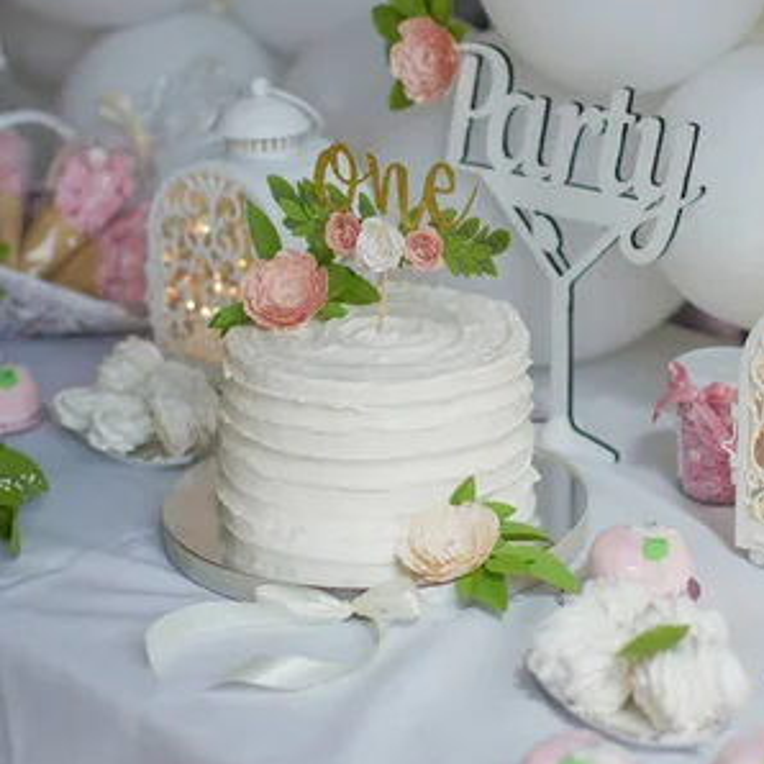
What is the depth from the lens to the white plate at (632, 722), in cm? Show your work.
Edges: (526, 674), (724, 729)
Actual size across the view ~ 15.6 cm
Size in pixels = sqrt((724 - 526)**2 + (729 - 674)**2) = 205 px
Focal length ~ 1830 px
Depth = focal length * actual size / size in pixels = 1830 * 15.6 / 205 = 139.3 cm
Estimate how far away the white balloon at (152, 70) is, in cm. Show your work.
Edges: (59, 106), (264, 51)
Actual size across the view ~ 29.4 cm
Size in pixels = sqrt((264 - 59)**2 + (106 - 51)**2) = 212 px
Depth = focal length * actual size / size in pixels = 1830 * 29.4 / 212 = 253.8 cm
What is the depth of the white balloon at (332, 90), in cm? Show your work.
Edges: (303, 50), (376, 133)
Actual size across the view ~ 14.6 cm
Size in pixels = sqrt((376 - 303)**2 + (133 - 50)**2) = 111 px
Depth = focal length * actual size / size in pixels = 1830 * 14.6 / 111 = 240.7 cm
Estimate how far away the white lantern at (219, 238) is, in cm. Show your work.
Edges: (284, 91), (157, 343)
Actual size across the view ~ 33.5 cm
Size in pixels = sqrt((284 - 157)**2 + (343 - 91)**2) = 282 px
Depth = focal length * actual size / size in pixels = 1830 * 33.5 / 282 = 217.4 cm
